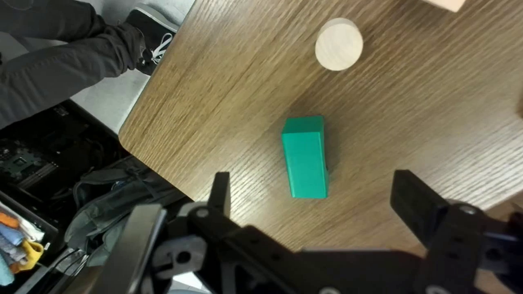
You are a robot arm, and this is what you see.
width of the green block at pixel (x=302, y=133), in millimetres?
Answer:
29 mm
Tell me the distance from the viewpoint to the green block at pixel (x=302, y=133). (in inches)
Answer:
8.4 in
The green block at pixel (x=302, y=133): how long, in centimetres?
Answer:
6.4 cm
